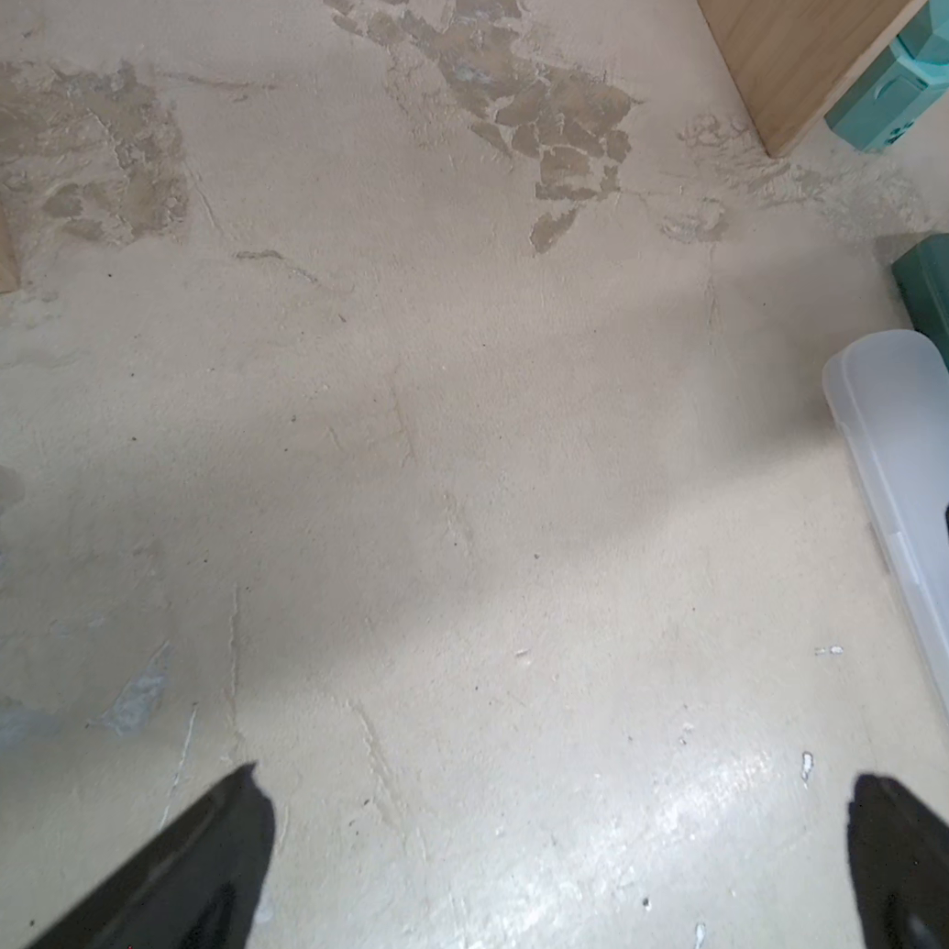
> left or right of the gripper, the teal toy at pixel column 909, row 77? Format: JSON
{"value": "right"}
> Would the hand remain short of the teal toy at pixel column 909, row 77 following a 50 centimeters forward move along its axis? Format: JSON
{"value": false}
